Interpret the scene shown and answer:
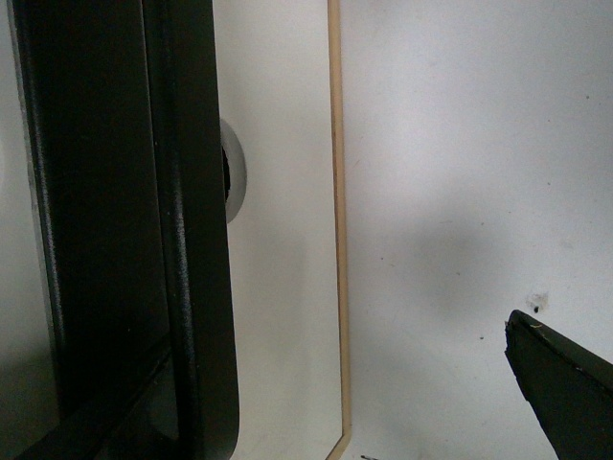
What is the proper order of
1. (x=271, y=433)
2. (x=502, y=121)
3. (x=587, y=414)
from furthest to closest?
(x=502, y=121), (x=271, y=433), (x=587, y=414)

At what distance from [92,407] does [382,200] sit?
0.18 m

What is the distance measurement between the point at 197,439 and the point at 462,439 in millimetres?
187

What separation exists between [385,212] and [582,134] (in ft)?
0.33

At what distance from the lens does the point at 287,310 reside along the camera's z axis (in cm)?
17.7

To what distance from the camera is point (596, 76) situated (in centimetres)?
16.9

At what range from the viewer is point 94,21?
0.243ft

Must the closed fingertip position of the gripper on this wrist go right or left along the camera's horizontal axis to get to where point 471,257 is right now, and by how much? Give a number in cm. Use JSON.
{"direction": "right", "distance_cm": 7.9}

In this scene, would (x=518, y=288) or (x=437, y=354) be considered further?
(x=437, y=354)

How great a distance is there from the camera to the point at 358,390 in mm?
244

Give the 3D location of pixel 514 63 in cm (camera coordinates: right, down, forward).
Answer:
(10.1, -8.3, 18.3)

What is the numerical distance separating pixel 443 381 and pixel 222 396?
167 mm

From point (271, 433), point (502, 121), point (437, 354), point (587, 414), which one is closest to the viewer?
point (587, 414)

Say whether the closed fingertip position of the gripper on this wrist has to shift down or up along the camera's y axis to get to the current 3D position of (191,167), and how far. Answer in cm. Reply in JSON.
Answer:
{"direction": "up", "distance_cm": 3.5}

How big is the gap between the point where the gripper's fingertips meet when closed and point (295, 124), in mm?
110

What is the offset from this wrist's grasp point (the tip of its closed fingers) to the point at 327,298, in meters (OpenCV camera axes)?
(0.003, 0.013, 0.110)

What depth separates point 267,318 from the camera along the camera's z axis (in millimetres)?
163

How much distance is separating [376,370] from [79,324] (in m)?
0.19

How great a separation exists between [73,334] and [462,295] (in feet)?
0.61

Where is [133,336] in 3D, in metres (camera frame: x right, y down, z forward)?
(-0.040, 0.023, 0.088)

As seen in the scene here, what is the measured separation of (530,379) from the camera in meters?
0.09

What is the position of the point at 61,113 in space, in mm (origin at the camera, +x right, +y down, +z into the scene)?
(-46, -23, 72)

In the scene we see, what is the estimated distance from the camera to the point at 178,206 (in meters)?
0.08

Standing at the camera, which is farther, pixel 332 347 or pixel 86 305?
pixel 332 347

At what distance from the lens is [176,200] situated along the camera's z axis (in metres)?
0.08

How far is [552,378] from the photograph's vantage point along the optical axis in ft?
0.28

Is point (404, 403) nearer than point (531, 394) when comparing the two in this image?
No
